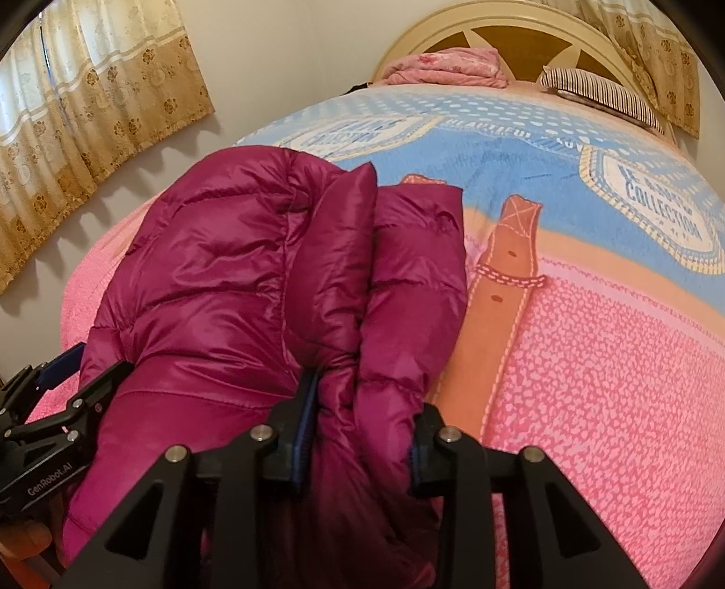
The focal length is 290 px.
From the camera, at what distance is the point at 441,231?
0.443ft

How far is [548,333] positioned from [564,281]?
0.180 feet

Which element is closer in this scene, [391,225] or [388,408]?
[388,408]

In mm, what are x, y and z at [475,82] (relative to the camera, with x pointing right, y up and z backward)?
(481, 886, -886)

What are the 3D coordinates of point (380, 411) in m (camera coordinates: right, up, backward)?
(0.006, -0.037, -0.086)

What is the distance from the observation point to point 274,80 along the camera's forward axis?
4.684ft

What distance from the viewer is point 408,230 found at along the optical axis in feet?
0.427

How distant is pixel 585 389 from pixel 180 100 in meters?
1.675

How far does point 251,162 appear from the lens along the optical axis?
0.156m

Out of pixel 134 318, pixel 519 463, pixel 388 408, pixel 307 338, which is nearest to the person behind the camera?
pixel 519 463

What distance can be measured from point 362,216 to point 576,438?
155 mm

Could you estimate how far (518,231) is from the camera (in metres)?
0.221

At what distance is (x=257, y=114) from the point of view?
1.455 meters

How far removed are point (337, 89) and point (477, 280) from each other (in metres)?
2.174

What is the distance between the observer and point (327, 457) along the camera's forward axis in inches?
3.42

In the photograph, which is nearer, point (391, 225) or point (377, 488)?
point (377, 488)

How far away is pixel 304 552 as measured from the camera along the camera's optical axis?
0.216 ft

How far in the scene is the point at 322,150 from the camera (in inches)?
17.23

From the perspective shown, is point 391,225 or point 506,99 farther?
point 506,99

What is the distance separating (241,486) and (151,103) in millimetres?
1581

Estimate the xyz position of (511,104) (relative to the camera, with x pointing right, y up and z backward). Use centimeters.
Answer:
(43.1, 54.7, -60.7)

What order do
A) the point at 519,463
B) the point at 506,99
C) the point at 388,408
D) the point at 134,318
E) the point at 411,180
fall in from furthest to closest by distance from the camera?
the point at 506,99 > the point at 411,180 > the point at 134,318 > the point at 388,408 > the point at 519,463

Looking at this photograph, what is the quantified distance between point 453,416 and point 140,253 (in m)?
0.219
